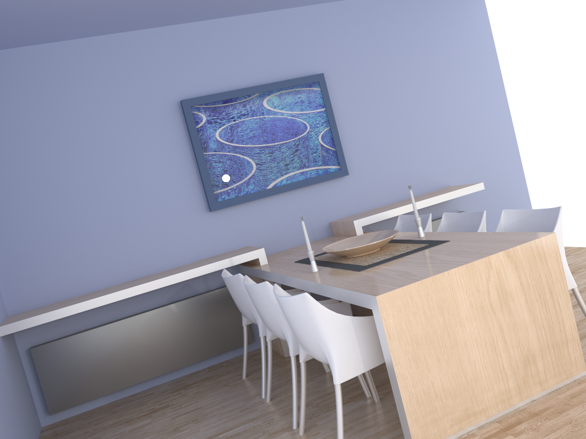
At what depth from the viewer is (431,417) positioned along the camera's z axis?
2.37 metres

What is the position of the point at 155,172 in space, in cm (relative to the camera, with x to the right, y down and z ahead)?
(-107, -37, 428)

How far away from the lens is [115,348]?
408 centimetres

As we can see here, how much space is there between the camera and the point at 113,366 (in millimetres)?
4074

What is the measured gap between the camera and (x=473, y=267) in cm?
246

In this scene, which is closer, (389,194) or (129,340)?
(129,340)

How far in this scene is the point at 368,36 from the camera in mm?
4940

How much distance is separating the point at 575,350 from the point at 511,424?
55cm

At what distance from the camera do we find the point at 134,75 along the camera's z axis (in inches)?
167

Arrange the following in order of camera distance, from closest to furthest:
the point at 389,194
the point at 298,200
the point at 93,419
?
the point at 93,419
the point at 298,200
the point at 389,194

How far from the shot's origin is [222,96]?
4.40 metres

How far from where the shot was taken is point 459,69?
5269mm

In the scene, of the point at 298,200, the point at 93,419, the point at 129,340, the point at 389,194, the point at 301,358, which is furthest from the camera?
the point at 389,194

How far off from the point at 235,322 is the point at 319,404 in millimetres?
1414

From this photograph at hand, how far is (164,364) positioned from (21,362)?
3.26ft

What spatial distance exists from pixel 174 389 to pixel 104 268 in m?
1.04

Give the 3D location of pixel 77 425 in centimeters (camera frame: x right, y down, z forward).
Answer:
(-150, 143, 383)

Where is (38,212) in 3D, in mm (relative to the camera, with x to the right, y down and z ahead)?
(-1847, -54, 3996)

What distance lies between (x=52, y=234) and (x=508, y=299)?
10.3 feet

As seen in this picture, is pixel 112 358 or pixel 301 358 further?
pixel 112 358

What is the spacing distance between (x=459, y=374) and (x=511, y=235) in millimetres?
813

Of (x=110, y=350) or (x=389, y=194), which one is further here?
(x=389, y=194)

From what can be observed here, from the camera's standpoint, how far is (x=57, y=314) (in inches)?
142
